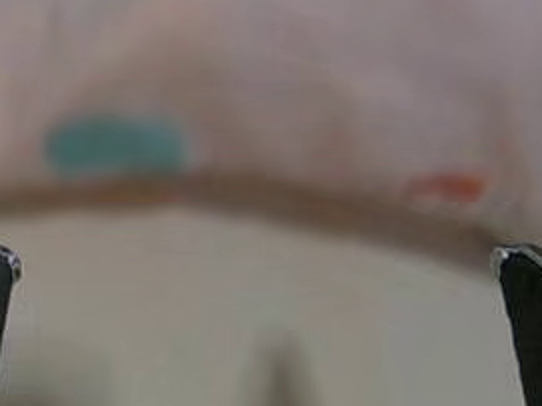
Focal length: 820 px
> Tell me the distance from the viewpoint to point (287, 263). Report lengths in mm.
241 mm
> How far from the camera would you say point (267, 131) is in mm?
203 mm
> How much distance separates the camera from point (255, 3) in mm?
184 mm
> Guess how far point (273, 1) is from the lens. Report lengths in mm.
184 mm
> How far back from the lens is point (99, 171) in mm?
209 mm
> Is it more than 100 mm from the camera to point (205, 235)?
yes
